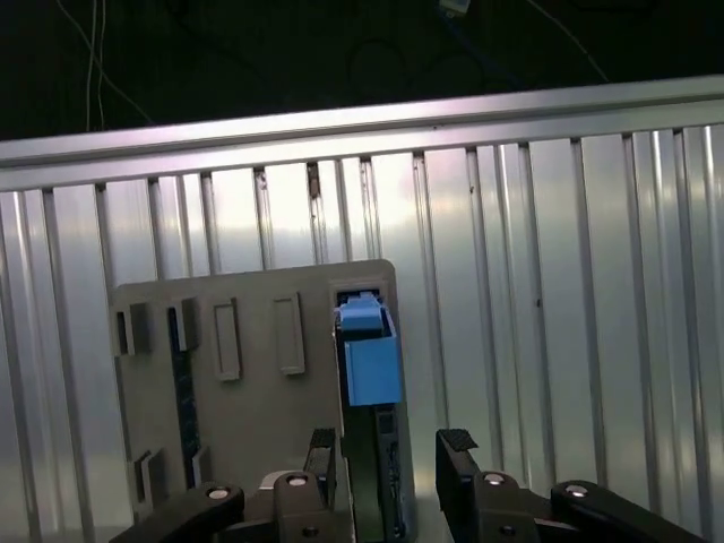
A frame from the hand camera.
> Please give distance of point <78, 517> from point <126, 216>. Measure in mm. Format: JSON
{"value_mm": 232}
> Let me check the distance from point <272, 266> to point <463, 310>. Measure in mm. Format: JSON
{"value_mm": 147}
> What distance separates point <697, 158> from the camera, in mm? Format: JSON
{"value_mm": 335}
> Depth of point <275, 244> from the viewer, in mm? Format: JSON
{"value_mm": 334}
